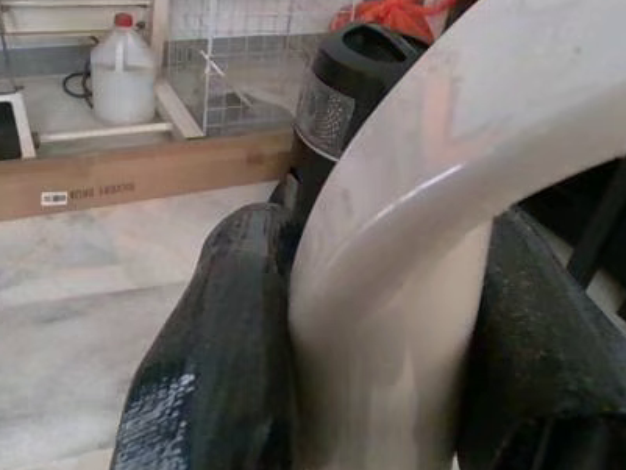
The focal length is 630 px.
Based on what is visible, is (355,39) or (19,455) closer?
(19,455)

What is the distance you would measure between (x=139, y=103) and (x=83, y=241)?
41.7cm

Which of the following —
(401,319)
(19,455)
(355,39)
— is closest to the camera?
(401,319)

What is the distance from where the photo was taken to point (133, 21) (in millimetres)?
1424

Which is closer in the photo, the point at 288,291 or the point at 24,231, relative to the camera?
the point at 288,291

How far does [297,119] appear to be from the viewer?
43.73 inches

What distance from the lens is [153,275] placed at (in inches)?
42.60

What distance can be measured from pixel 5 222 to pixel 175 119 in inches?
16.94

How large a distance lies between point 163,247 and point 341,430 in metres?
1.109

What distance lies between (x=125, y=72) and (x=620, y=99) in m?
1.388

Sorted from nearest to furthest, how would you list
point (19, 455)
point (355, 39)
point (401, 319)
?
1. point (401, 319)
2. point (19, 455)
3. point (355, 39)

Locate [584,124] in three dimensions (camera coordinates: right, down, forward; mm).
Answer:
(33, -14, 77)

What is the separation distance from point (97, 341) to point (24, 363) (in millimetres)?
109

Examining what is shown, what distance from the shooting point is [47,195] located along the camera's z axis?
1.137 m

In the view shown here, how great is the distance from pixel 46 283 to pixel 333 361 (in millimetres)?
1059

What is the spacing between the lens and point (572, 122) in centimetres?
7.8

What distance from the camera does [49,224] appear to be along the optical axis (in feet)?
3.728

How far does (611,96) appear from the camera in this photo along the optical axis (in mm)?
75

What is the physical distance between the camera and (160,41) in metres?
1.450

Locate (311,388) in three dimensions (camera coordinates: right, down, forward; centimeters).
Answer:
(0.0, 1.7, 6.8)

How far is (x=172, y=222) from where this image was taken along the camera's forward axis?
1203 millimetres

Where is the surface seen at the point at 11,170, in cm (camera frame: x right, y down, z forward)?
(-54.6, -11.7, 109.8)

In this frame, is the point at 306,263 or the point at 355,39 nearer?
the point at 306,263
